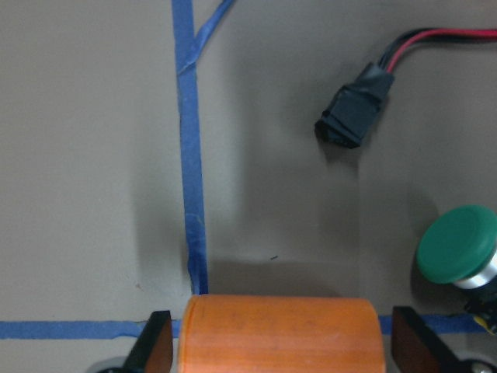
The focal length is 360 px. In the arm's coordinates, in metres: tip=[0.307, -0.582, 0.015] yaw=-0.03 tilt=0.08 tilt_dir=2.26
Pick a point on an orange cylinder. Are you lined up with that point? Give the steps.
Orange cylinder: pixel (231, 333)
Where the gripper would land: (278, 317)
Error right in the picture ~ -0.018 m
Error up in the picture ~ 0.005 m, after correcting for the viewing angle (in raw pixels, the point is below the landing spot)
Picture right, in the arm's axes = (cos(yaw), sin(yaw)) = (cos(-0.03), sin(-0.03)) = (1.000, -0.030)
Picture up, in the arm's axes = (-sin(yaw), cos(yaw)) = (0.030, 1.000)
Move = error right * picture right + error up * picture up = -0.018 * (1.000, -0.030) + 0.005 * (0.030, 1.000) = (-0.018, 0.006) m
Goal = tip + move = (0.307, -0.582) + (-0.018, 0.006) = (0.289, -0.576) m
Distance to move = sqrt((-0.018)**2 + 0.006**2) = 0.019 m
Lined up (within 0.02 m)? 0.019 < 0.02, so yes
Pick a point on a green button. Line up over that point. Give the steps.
Green button: pixel (456, 248)
Where the gripper would land: (278, 317)
Error right in the picture ~ 0.073 m
Error up in the picture ~ 0.032 m
Picture right, in the arm's axes = (cos(yaw), sin(yaw)) = (cos(-0.03), sin(-0.03)) = (1.000, -0.030)
Picture up, in the arm's axes = (-sin(yaw), cos(yaw)) = (0.030, 1.000)
Move = error right * picture right + error up * picture up = 0.073 * (1.000, -0.030) + 0.032 * (0.030, 1.000) = (0.074, 0.030) m
Goal = tip + move = (0.307, -0.582) + (0.074, 0.030) = (0.381, -0.552) m
Distance to move = sqrt(0.074**2 + 0.030**2) = 0.080 m
Lined up to begin with (within 0.02 m)? 0.080 >= 0.02, so no
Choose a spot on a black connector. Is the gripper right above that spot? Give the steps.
Black connector: pixel (352, 112)
Where the gripper would land: (278, 317)
Error right in the picture ~ 0.034 m
Error up in the picture ~ 0.090 m
Picture right, in the arm's axes = (cos(yaw), sin(yaw)) = (cos(-0.03), sin(-0.03)) = (1.000, -0.030)
Picture up, in the arm's axes = (-sin(yaw), cos(yaw)) = (0.030, 1.000)
Move = error right * picture right + error up * picture up = 0.034 * (1.000, -0.030) + 0.090 * (0.030, 1.000) = (0.037, 0.089) m
Goal = tip + move = (0.307, -0.582) + (0.037, 0.089) = (0.344, -0.493) m
Distance to move = sqrt(0.037**2 + 0.089**2) = 0.096 m
Lined up (within 0.02 m)? 0.096 >= 0.02, so no
